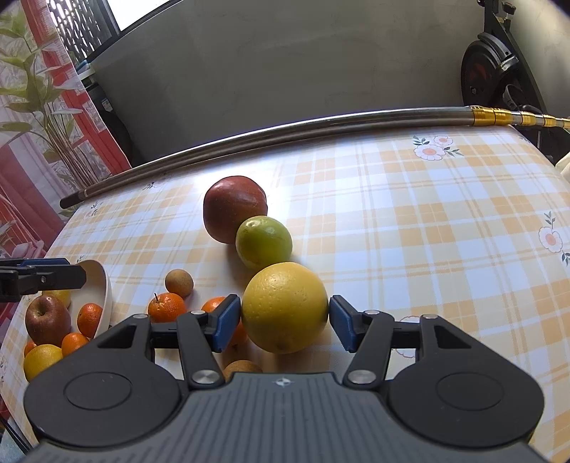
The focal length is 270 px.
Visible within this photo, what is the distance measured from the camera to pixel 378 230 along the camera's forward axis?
22.3 cm

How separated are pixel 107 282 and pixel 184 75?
4.538 ft

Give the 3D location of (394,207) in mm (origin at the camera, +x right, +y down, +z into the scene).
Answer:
(105, -27, 235)

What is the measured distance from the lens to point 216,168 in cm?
39.7

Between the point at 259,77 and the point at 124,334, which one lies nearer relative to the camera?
the point at 124,334

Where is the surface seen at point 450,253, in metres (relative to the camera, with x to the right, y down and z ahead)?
(0.135, 0.014, 0.183)

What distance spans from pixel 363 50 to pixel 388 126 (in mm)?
1015

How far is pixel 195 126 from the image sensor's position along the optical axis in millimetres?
1429

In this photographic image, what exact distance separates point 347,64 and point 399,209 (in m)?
1.18

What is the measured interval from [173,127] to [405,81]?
1.35 m

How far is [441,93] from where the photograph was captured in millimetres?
1043

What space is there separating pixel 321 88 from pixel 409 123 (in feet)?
3.44

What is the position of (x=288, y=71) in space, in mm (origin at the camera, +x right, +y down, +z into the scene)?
(28, -821, 1143)

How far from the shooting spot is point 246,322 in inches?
5.04

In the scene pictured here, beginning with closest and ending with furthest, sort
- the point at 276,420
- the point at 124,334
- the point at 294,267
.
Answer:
1. the point at 276,420
2. the point at 124,334
3. the point at 294,267

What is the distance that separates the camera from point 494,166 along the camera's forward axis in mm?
227

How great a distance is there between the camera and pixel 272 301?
0.12 meters

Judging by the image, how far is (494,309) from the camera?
14.0 centimetres

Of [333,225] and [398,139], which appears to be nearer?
[333,225]

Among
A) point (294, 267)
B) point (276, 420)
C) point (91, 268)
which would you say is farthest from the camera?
point (91, 268)

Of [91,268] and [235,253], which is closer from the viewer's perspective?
[235,253]

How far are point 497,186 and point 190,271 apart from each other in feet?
1.10

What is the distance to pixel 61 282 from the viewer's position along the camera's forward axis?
0.476ft
